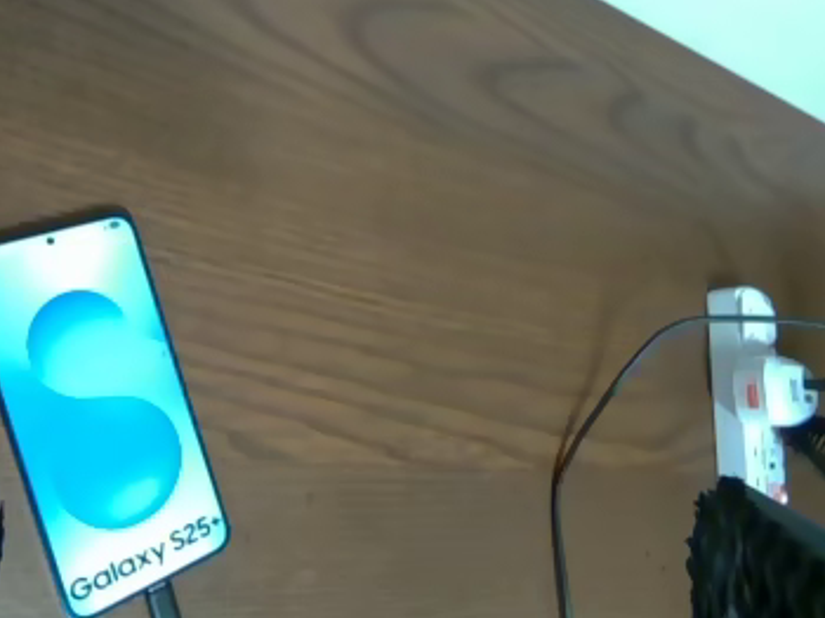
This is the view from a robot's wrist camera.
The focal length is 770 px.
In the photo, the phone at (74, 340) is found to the left of the gripper.
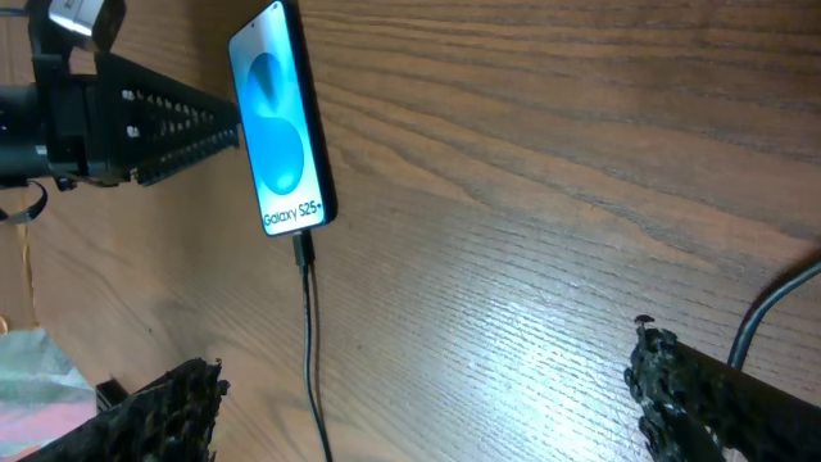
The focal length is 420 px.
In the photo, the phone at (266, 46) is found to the left of the gripper.
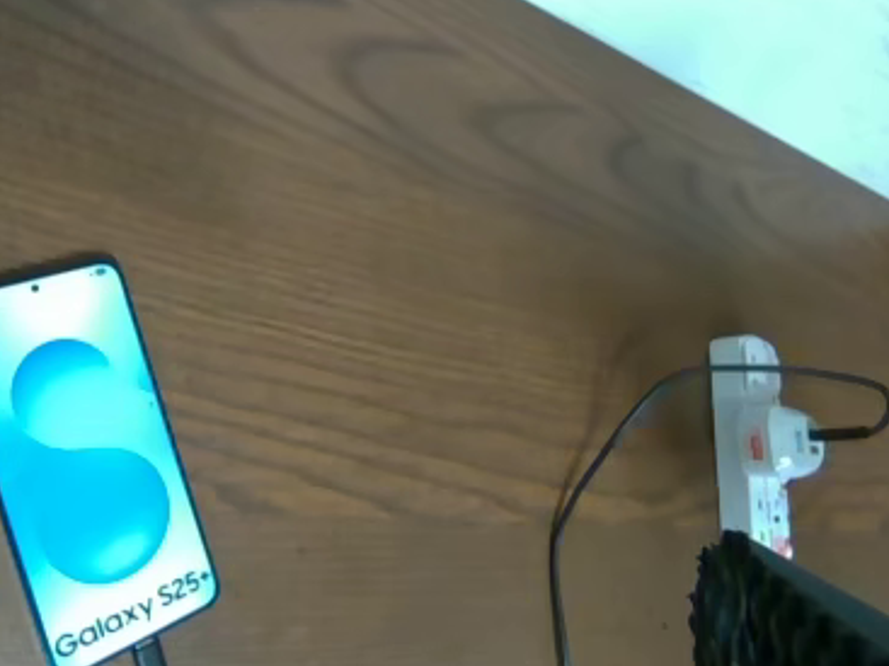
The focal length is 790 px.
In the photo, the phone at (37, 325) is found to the left of the gripper.
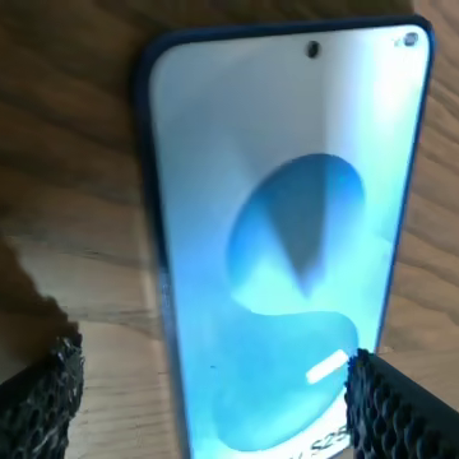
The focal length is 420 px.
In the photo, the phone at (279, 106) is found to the right of the gripper.
